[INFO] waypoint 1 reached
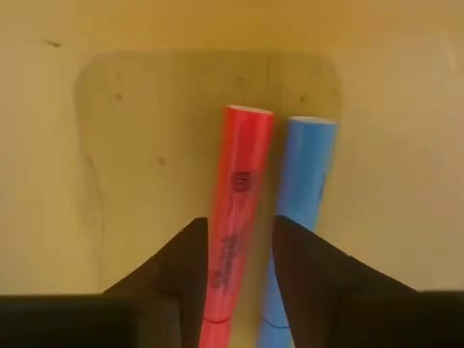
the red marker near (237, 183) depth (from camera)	5 inches
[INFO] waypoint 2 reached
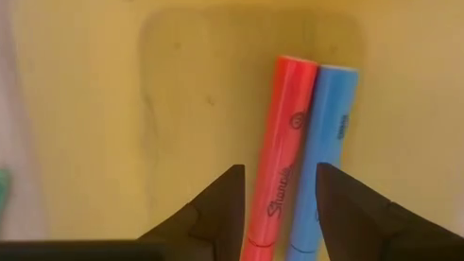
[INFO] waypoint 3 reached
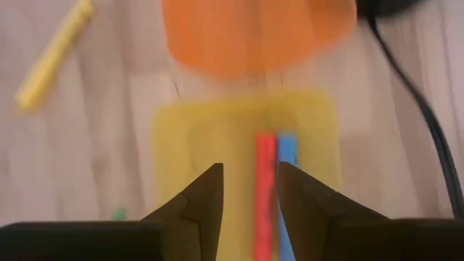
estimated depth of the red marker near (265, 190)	8 inches
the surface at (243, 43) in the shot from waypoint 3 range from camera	9 inches
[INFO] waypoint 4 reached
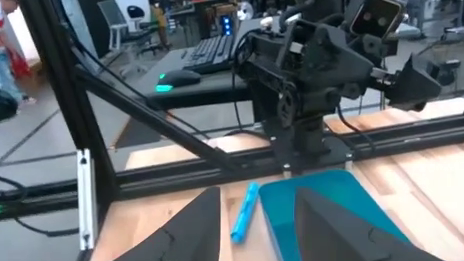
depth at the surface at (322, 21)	16 inches
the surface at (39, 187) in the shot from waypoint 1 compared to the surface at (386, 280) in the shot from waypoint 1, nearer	The surface at (386, 280) in the shot from waypoint 1
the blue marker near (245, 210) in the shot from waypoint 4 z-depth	18 inches
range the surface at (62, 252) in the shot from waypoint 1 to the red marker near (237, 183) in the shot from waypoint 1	4 inches
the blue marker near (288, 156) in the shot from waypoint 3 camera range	8 inches
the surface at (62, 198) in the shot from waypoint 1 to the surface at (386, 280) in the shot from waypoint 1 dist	5 inches
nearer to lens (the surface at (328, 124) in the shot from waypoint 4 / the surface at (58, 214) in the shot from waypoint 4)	The surface at (58, 214) in the shot from waypoint 4
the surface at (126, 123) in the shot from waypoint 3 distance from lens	9 inches
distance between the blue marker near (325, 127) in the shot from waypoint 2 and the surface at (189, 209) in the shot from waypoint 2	3 inches
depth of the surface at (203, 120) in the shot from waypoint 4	36 inches
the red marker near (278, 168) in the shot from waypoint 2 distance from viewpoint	6 inches
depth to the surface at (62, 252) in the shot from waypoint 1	6 inches
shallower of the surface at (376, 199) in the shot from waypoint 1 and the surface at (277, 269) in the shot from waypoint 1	The surface at (277, 269) in the shot from waypoint 1
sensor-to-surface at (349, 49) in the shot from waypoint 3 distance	9 inches
